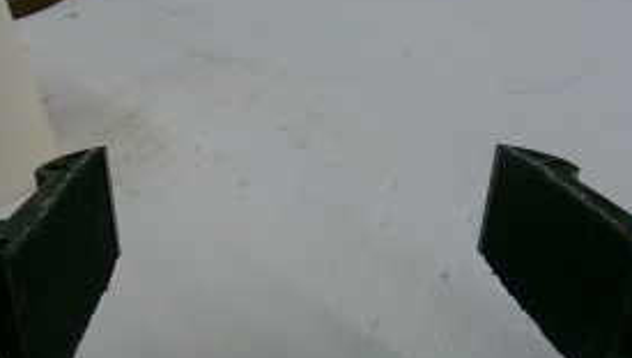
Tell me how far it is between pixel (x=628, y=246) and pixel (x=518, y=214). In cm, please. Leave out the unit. 2.7
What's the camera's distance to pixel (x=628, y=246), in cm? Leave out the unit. 7.5
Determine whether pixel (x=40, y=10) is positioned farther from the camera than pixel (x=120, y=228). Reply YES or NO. YES
